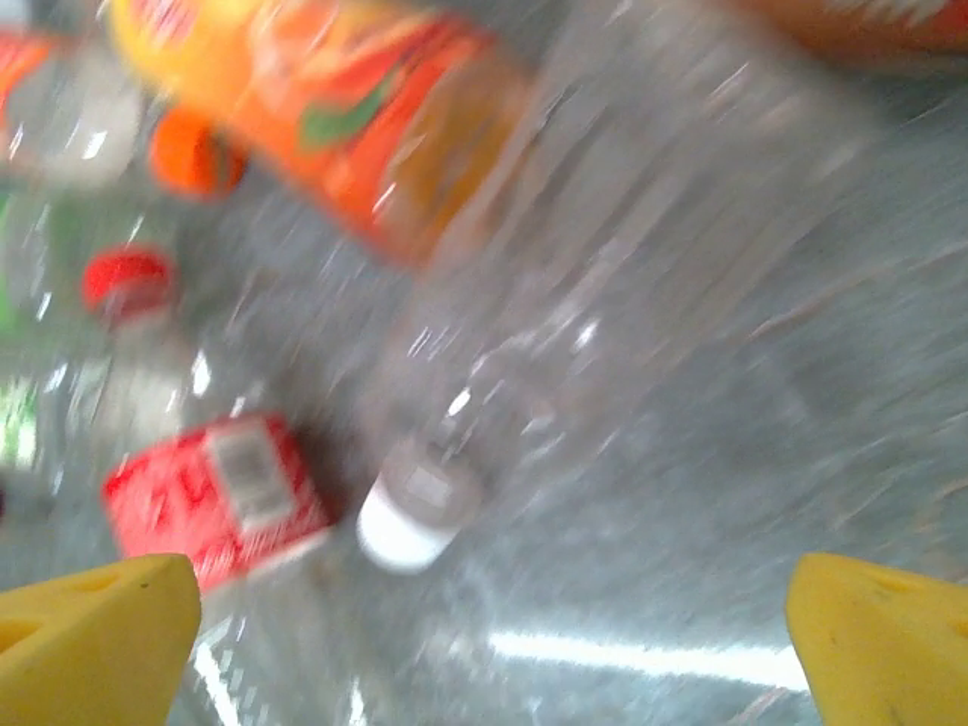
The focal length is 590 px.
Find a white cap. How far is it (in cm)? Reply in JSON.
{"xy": [398, 543], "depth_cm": 17.4}
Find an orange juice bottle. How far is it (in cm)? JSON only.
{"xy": [381, 105], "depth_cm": 13.7}
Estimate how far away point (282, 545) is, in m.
0.180
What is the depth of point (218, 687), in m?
0.251
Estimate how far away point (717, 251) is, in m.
0.105
